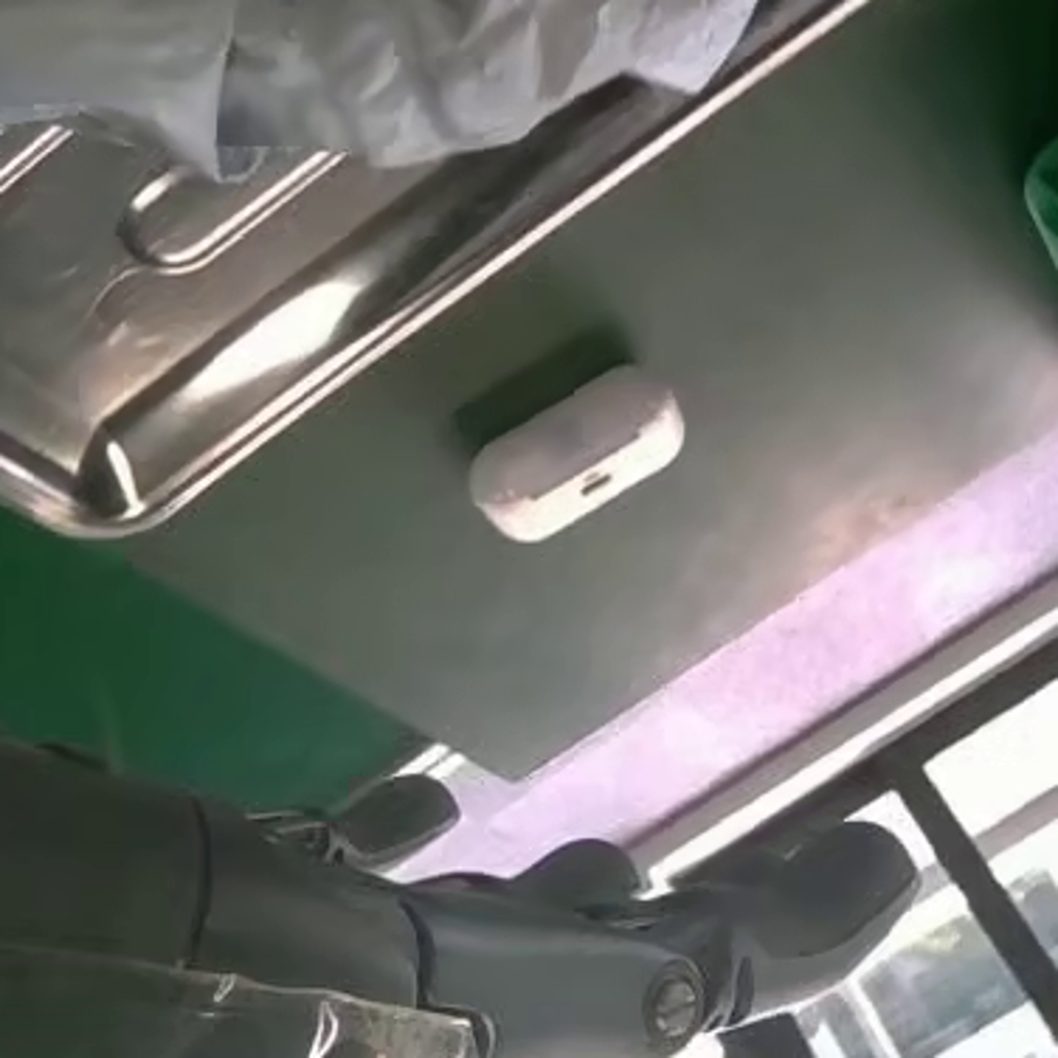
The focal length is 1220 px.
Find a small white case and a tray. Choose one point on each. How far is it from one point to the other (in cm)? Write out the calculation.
Small white case: at (578, 454), depth ≈ 46.1 cm
Tray: at (251, 370), depth ≈ 29.7 cm
Difference across the image ≈ 7.8 cm
Depth difference = 46.1 - 29.7 = 16.4 cm
Total distance = sqrt(difference across the image^2 + depth difference^2) = sqrt(7.8^2 + 16.4^2) = 18.2 cm
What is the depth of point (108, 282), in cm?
27.4
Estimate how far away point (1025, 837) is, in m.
2.596
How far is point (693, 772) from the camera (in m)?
2.510
